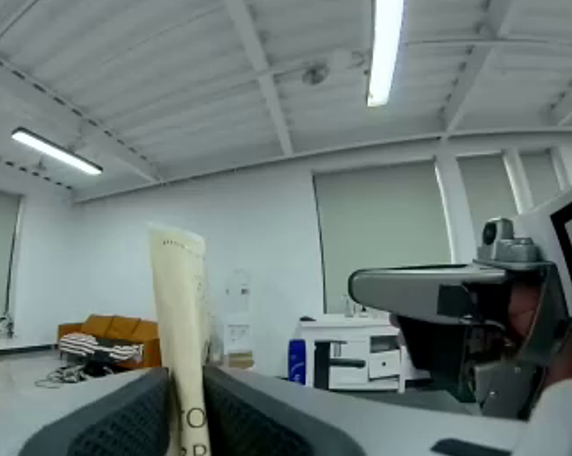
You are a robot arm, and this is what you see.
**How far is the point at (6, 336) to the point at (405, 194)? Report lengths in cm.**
586.3 cm or so.

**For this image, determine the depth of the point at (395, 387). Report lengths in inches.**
Approximately 98.0 in.

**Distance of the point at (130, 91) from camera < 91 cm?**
nope

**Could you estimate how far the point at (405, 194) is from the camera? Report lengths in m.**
The point at (405, 194) sits about 3.449 m away.

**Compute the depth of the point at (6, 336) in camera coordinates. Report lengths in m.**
The camera is 2.258 m from the point at (6, 336).

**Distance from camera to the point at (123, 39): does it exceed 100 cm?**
yep

